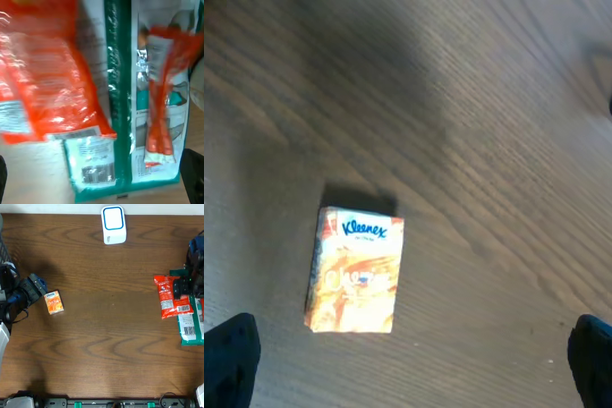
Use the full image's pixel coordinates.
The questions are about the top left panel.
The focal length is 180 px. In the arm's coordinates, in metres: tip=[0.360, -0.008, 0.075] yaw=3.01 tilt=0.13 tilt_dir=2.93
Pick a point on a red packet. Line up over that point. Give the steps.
Red packet: pixel (34, 73)
Where the gripper would land: (81, 120)
Error right in the image ≈ -0.030 m
Error up in the image ≈ 0.037 m
Image right, in the arm's axes = (cos(yaw), sin(yaw)) = (cos(3.01), sin(3.01)) = (-0.991, 0.131)
Image up, in the arm's axes = (-sin(yaw), cos(yaw)) = (-0.131, -0.991)
Move = error right × image right + error up × image up = -0.030 × (-0.991, 0.131) + 0.037 × (-0.131, -0.991) = (0.025, -0.041) m
Goal = tip + move = (0.360, -0.008) + (0.025, -0.041) = (0.385, -0.049) m
Length of the move = √(0.025² + (-0.041)²) = 0.048 m
Lined up to begin with (within 0.02 m)? 0.048 ≥ 0.02, so no
